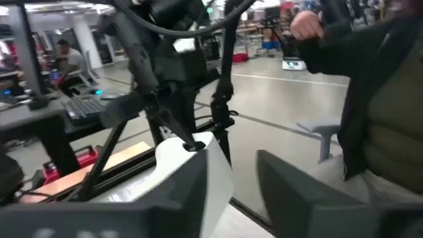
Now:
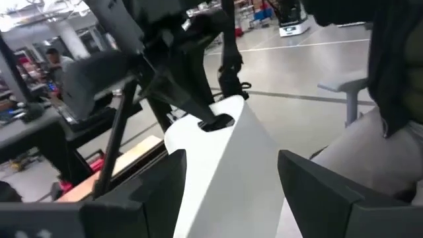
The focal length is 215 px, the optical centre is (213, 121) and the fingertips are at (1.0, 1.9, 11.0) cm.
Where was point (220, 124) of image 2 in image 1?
[197, 148]
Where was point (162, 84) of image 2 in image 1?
[163, 114]
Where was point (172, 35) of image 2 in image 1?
[176, 86]
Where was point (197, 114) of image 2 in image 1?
[183, 138]
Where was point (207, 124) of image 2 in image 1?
[189, 146]
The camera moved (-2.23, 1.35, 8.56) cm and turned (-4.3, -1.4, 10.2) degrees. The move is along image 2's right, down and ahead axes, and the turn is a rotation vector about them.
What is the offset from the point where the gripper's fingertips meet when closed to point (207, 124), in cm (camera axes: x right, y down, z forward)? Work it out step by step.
Same point in image 1: (189, 146)
Lens distortion: small
With the camera's turn undone = (189, 146) rotated by (4.3, 1.4, -10.2) degrees = (198, 133)
Disparity in x = 198 - 207 = -9 px, too small to triangulate
Depth ≈ 22.5 cm
Right of the camera = (x - centre x) · depth / focal length = (207 - 213) · 22.5 / 215 = -0.6 cm
Down from the camera = (y - centre y) · depth / focal length = (124 - 121) · 22.5 / 215 = 0.3 cm
From the fingertips = (right, down, depth) - fingertips = (-0.6, 0.3, 22.5) - (1.0, 1.9, 11.0) = (-1.6, -1.6, 11.5) cm
Would closing now pinch that exact spot? no
